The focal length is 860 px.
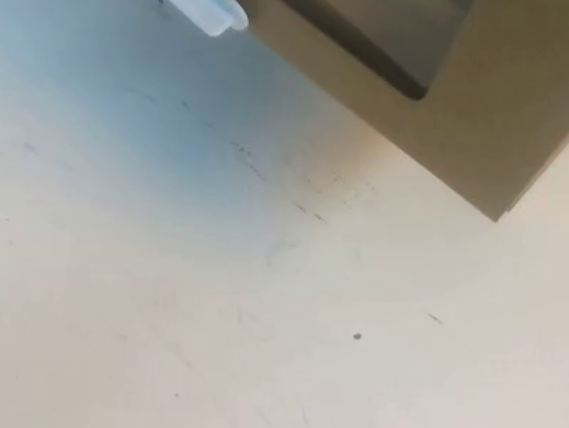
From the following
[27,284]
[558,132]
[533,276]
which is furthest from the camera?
[533,276]

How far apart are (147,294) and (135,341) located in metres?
0.03

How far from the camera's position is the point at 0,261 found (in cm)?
38.2

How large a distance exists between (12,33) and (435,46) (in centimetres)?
27.3

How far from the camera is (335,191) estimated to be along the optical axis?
468mm

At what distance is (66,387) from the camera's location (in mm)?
353

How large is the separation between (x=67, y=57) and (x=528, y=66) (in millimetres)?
287

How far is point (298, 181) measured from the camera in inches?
18.29

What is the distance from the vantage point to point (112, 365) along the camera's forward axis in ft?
1.20

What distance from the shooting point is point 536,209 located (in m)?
0.51

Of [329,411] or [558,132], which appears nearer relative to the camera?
[558,132]

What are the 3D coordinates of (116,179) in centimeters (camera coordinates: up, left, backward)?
(1.7, 8.2, -42.9)

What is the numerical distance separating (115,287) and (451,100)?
0.593 ft

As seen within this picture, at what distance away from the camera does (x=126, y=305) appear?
0.39 meters

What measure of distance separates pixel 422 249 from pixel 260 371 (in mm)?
125

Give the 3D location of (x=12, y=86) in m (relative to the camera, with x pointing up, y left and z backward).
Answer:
(0.064, 0.136, -0.447)

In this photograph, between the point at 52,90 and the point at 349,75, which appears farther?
the point at 52,90

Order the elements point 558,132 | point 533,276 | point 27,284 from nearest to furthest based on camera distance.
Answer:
point 558,132 → point 27,284 → point 533,276

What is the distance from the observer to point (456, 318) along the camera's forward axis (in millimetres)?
437

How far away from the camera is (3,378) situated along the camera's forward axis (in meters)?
0.35

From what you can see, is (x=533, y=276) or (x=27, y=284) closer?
(x=27, y=284)

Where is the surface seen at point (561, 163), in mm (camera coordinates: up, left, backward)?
(32, -176, -543)

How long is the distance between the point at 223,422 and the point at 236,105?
0.19m
